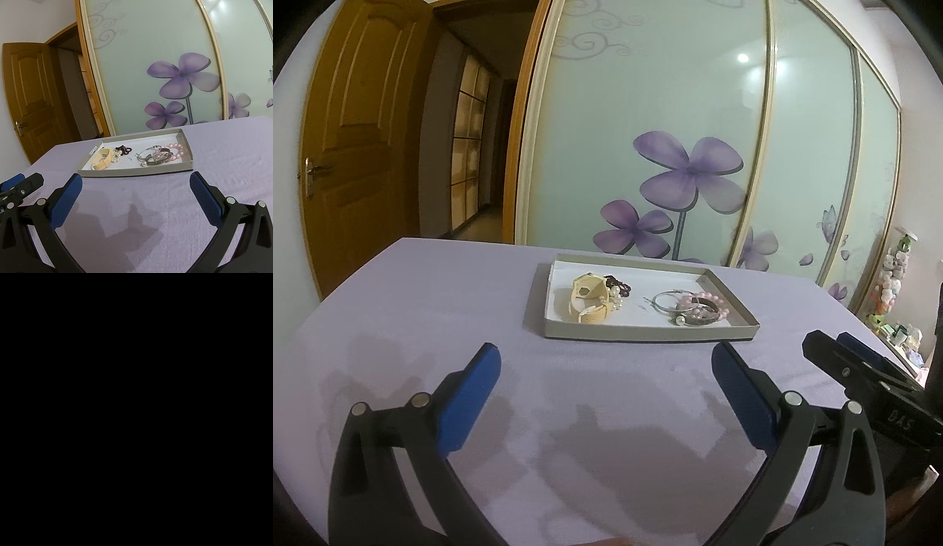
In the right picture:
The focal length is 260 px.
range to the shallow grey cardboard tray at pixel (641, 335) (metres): 0.29
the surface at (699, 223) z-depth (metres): 0.89
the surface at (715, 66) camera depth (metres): 0.61
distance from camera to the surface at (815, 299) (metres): 0.50
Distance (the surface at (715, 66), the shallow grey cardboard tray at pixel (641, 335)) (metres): 0.92
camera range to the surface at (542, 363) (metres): 0.24
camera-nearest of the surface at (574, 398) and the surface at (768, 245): surface at (574, 398)
